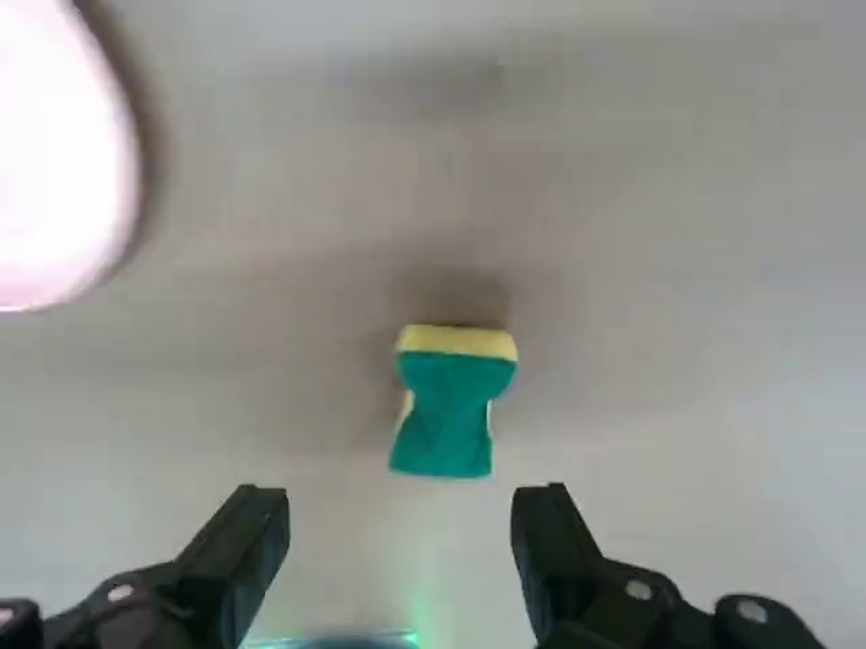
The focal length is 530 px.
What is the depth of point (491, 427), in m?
0.361
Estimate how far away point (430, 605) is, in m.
0.481
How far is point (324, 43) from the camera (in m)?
0.234
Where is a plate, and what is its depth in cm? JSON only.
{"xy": [54, 162], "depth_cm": 25.2}
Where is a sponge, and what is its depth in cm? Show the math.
Location: (452, 400)
Opposite edges: (449, 478), (459, 326)
Size in the image = √((459 - 449)² + (478 - 326)²) = 152 px
True size ≈ 9.2 cm
Distance = focal length × true size / size in the image = 530 × 9.2 / 152 = 32.1 cm
